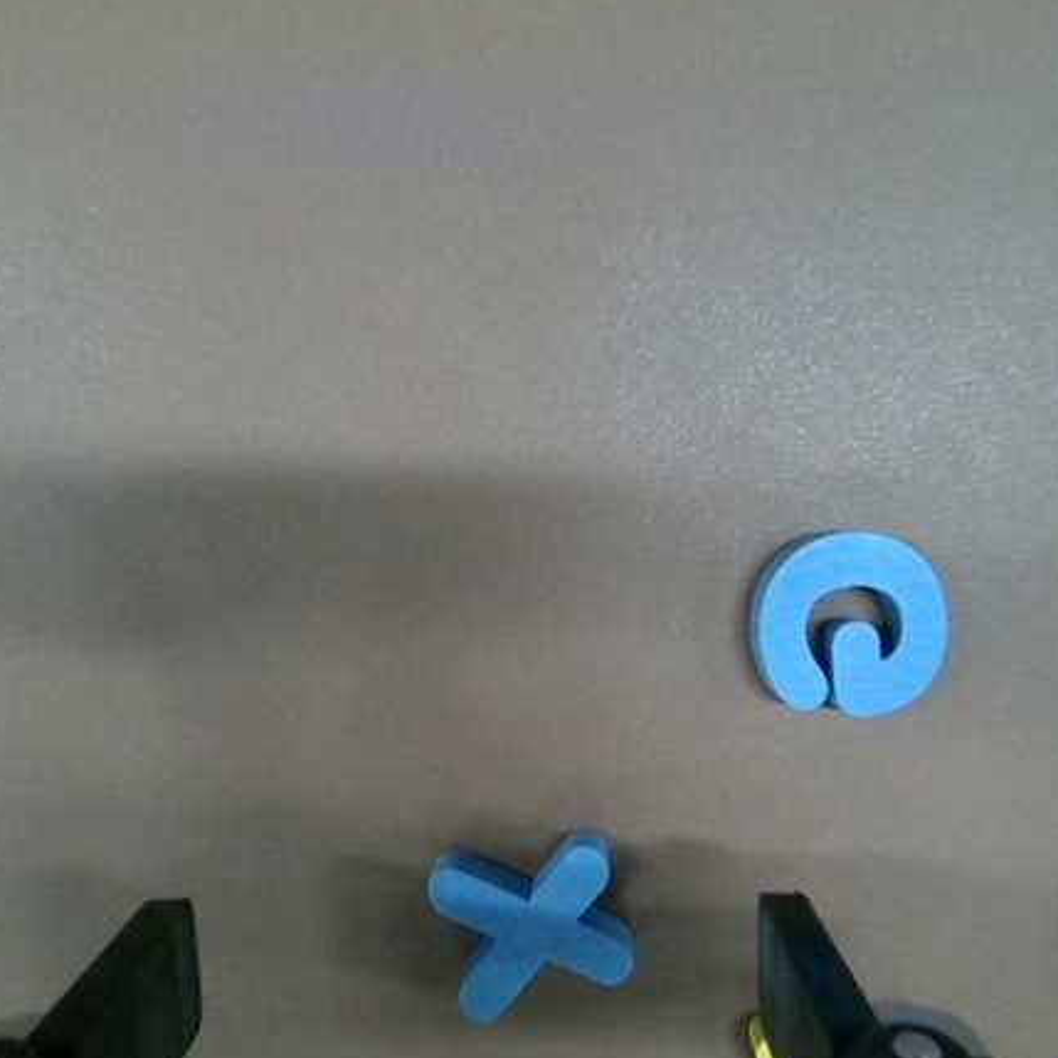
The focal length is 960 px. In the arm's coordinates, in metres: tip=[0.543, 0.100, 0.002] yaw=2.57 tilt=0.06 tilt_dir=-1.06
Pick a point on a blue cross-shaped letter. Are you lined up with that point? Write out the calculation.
Blue cross-shaped letter: pixel (541, 921)
Going straight down, the gripper lands at: (480, 913)
Offset right in the picture ≈ 0.011 m
Offset up in the picture ≈ 0.000 m
Picture right, in the arm's axes = (cos(yaw), sin(yaw)) = (cos(2.57), sin(2.57)) = (-0.841, 0.541)
Picture up, in the arm's axes = (-sin(yaw), cos(yaw)) = (-0.541, -0.841)
Move = offset right × picture right + offset up × picture up = 0.011 × (-0.841, 0.541) + 0.000 × (-0.541, -0.841) = (-0.009, 0.006) m
Target = tip + move = (0.543, 0.100) + (-0.009, 0.006) = (0.534, 0.106) m
Length of the move = √((-0.009)² + 0.006²) = 0.011 m
Lined up (within 0.02 m)? 0.011 < 0.02, so yes
